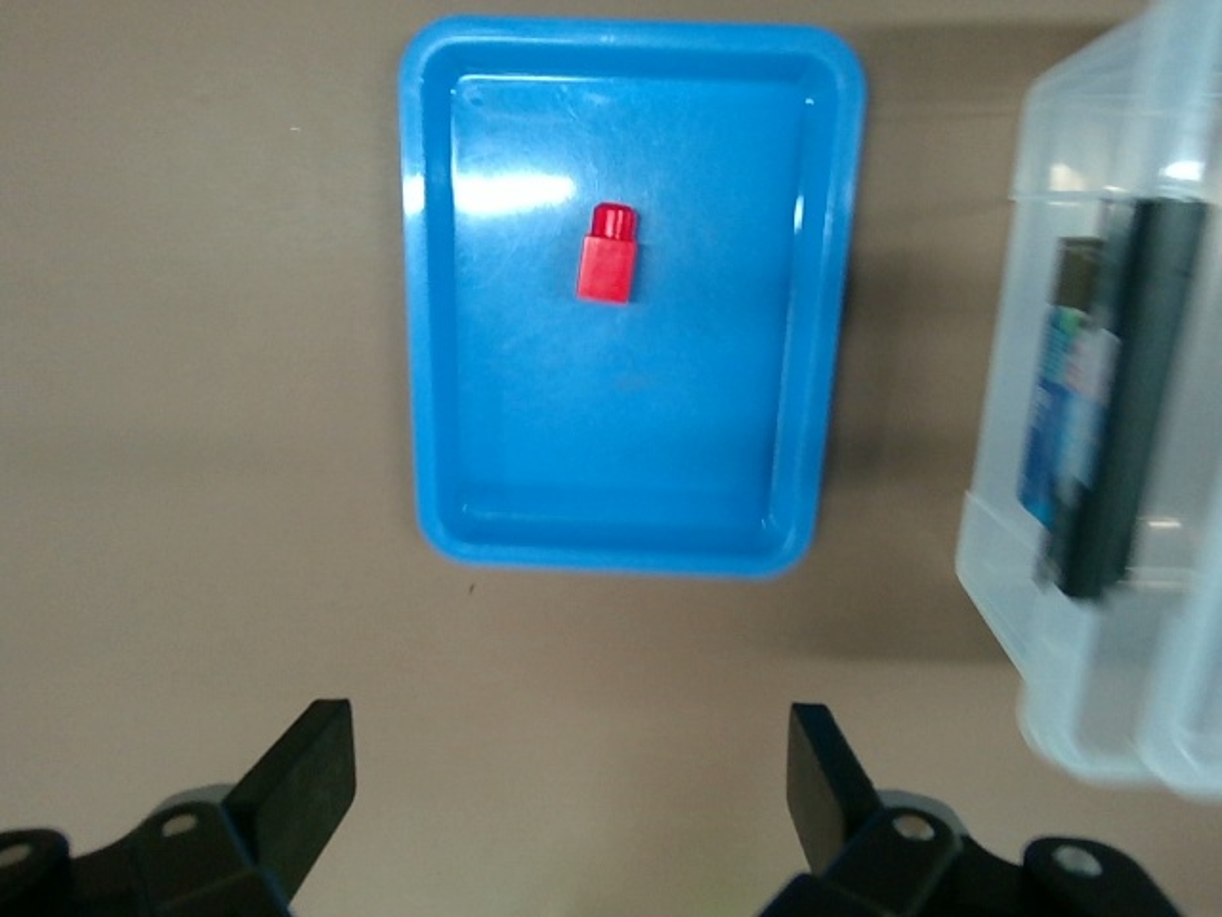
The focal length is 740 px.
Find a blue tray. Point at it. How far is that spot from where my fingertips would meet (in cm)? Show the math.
Where the fingertips would meet: pixel (570, 746), depth ~ 16.4 cm
Blue tray: pixel (642, 434), depth ~ 50.5 cm
Ahead = object depth - fingertip depth = 50.5 - 16.4 = 34.1 cm
Right of the fingertips ~ 2.8 cm
Down from the fingertips ~ -8.4 cm
Straight-line distance = sqrt(ahead**2 + right**2 + down**2) = sqrt(34.1**2 + 2.8**2 + (-8.4)**2) = 35.2 cm
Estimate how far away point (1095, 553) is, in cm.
32.9
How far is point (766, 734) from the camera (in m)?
0.571
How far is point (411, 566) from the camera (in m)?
0.538
